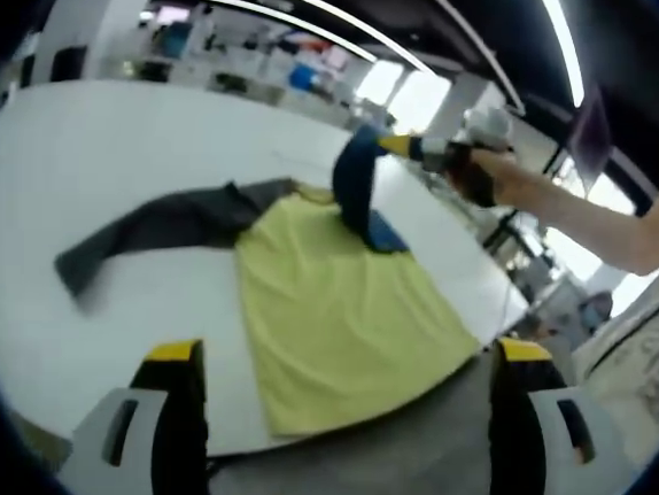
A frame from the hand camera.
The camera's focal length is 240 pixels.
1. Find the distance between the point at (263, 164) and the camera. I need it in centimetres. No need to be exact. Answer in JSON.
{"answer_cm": 51}
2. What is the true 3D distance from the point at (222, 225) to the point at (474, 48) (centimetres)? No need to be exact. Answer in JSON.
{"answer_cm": 435}
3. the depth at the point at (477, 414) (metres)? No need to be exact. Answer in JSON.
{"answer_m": 0.24}
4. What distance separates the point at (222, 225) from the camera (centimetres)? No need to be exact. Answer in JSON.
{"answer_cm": 31}
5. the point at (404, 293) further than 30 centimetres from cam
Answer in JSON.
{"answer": true}
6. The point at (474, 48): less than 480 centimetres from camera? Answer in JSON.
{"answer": true}
